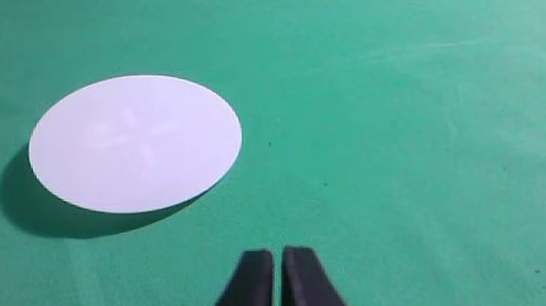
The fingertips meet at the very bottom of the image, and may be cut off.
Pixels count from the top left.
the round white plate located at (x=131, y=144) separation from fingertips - 235 millimeters
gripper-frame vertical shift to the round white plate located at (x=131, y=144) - down: 53 millimeters
